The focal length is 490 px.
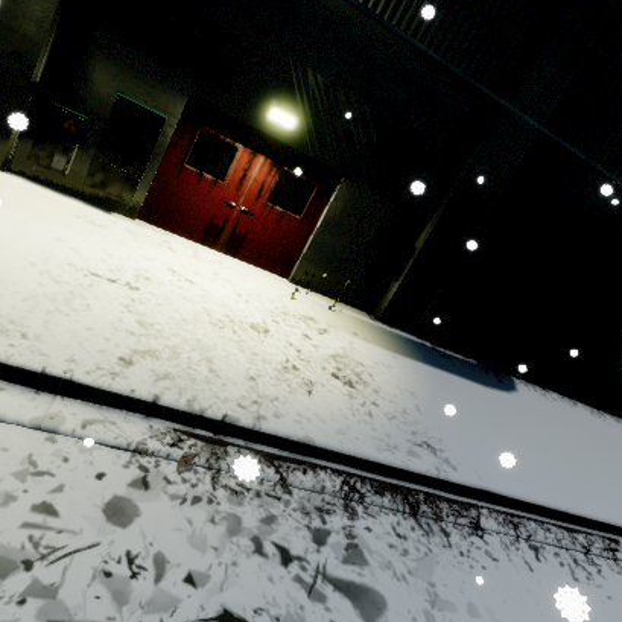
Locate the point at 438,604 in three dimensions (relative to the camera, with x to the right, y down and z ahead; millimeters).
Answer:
(1178, 2631, 4637)

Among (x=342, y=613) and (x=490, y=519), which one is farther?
(x=490, y=519)

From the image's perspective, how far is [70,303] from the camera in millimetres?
5494

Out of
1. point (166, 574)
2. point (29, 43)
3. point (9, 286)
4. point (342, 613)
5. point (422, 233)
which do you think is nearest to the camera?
point (166, 574)

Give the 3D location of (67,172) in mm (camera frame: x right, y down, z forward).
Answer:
(-3919, -2279, 7966)

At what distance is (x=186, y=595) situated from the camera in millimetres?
3637

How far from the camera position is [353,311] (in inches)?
394

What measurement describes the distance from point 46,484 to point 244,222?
599cm

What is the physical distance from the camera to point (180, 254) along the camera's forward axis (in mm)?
8191

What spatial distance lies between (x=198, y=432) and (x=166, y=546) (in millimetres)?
1229

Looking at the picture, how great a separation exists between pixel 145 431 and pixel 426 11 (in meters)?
4.16

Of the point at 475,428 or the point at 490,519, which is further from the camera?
the point at 475,428

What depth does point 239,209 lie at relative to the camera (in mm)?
8890

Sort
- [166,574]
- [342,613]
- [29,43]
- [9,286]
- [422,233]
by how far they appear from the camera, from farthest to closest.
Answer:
[422,233] > [29,43] > [9,286] > [342,613] > [166,574]

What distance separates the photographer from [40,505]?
3693 mm

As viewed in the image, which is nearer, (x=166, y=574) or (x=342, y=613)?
(x=166, y=574)

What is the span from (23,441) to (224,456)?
1.66 m

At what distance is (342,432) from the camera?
5766mm

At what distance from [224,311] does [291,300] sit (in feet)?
6.28

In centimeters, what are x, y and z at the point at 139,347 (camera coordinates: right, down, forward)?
(-181, 36, 539)

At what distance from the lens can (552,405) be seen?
36.0ft

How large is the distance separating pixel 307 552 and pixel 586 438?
26.2 ft

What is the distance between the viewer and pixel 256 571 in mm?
4054
